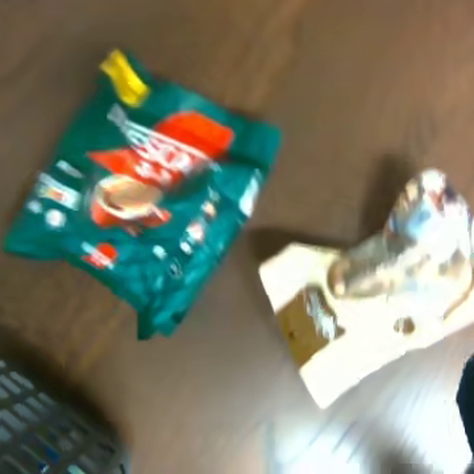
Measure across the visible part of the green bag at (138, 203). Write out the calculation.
True size ≈ 20.4 cm
Edges: (98, 276), (199, 96)
Size in pixels = √((199 − 98)² + (276 − 96)²) = 206 px
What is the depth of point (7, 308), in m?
0.468
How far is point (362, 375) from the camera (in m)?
0.426
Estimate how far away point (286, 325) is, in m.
0.412
